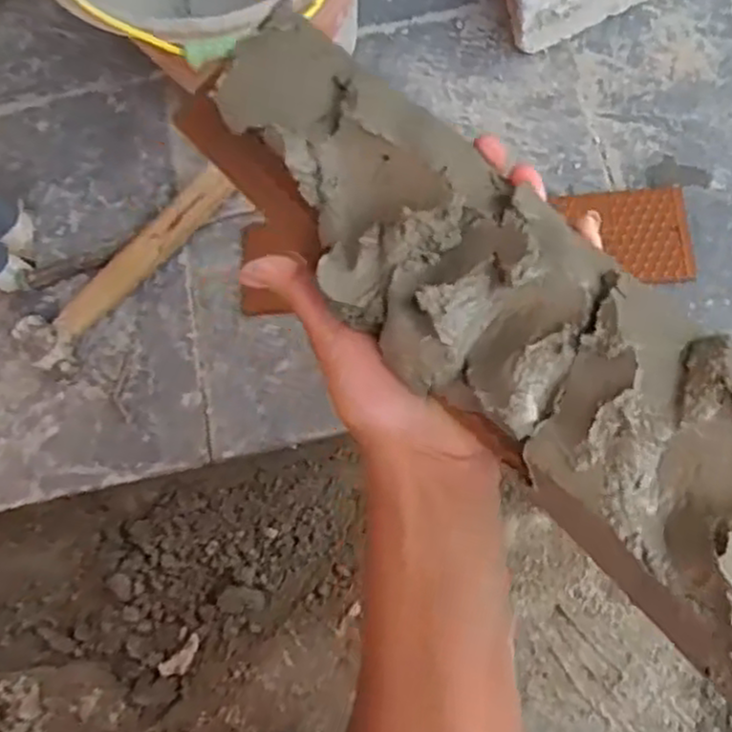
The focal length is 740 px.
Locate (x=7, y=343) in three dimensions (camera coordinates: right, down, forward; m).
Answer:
(-0.311, -0.026, 0.704)

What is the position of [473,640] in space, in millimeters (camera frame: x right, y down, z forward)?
(47, 112, 314)

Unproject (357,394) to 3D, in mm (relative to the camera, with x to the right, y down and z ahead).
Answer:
(-1, 10, 322)

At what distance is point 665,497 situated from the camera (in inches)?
9.80

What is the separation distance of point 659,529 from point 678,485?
0.02m

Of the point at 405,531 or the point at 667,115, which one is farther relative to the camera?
the point at 667,115

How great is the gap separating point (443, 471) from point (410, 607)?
0.187 ft

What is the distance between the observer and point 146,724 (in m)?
0.70

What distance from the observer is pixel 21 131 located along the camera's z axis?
0.77 meters

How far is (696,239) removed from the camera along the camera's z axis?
0.62 meters

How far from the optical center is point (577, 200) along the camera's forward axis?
649 mm

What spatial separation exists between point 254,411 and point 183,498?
0.514ft

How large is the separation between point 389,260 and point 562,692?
0.49 m

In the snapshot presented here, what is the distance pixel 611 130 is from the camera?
0.67m

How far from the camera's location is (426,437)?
314mm

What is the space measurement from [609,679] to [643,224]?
1.312ft

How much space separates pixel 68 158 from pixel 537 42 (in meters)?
0.48

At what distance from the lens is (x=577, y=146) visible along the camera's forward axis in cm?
66.8

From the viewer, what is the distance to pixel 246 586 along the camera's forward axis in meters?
0.73
